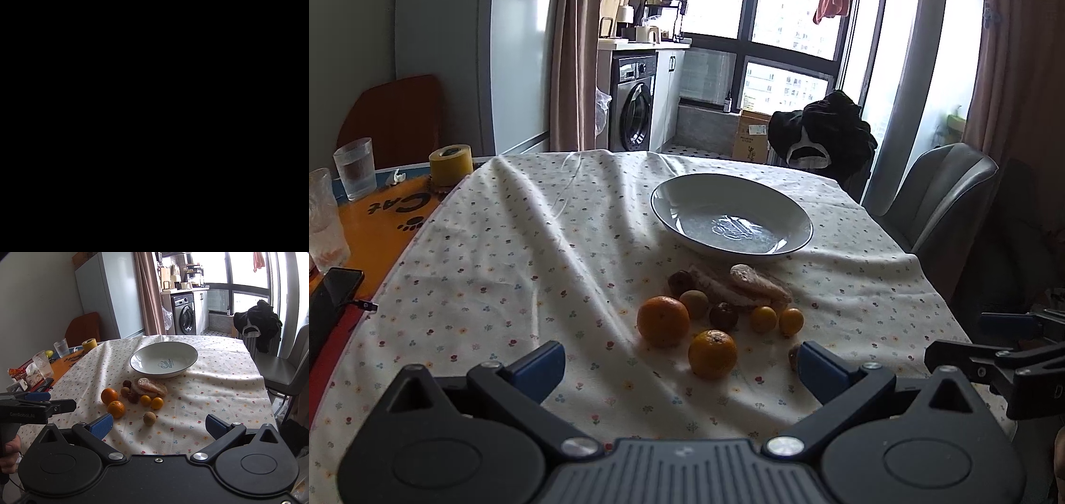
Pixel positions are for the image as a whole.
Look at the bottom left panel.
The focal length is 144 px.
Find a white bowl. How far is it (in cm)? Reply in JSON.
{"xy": [163, 360], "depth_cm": 47.4}
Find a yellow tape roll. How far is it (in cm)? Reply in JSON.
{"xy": [89, 344], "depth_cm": 67.1}
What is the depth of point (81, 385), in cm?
43.4
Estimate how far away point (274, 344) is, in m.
0.931
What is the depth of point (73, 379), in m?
0.469
